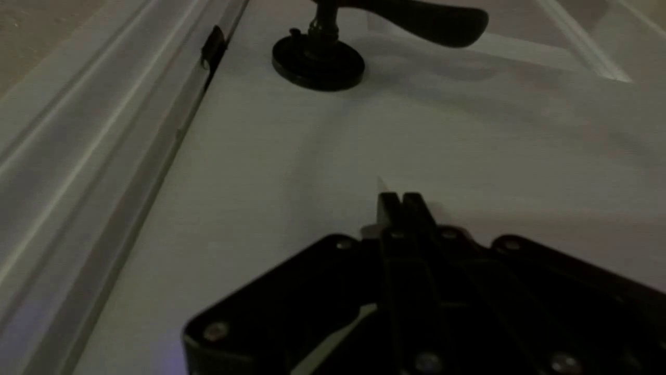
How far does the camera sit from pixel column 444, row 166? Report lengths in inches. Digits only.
9.0

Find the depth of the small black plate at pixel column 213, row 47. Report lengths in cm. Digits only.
25.0

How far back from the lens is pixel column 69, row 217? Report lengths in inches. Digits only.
5.7

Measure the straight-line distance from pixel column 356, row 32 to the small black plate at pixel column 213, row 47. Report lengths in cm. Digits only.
12.5

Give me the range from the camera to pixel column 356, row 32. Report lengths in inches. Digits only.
12.6

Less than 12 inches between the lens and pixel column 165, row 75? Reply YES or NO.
YES

